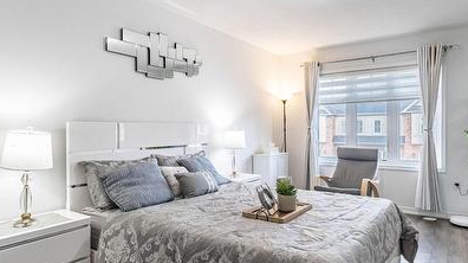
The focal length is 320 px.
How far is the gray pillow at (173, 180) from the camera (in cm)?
302.9
